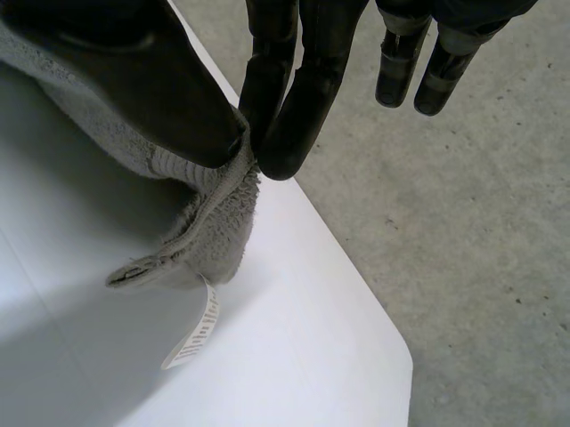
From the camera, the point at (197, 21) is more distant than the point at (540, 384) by 16 cm.
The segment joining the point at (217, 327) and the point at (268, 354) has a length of 7 cm.
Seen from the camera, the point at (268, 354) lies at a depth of 35 cm.
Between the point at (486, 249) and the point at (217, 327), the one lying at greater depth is the point at (486, 249).
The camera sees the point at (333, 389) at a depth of 41 cm.
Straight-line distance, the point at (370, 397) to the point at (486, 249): 33 cm.
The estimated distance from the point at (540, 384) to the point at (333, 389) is 44 cm.
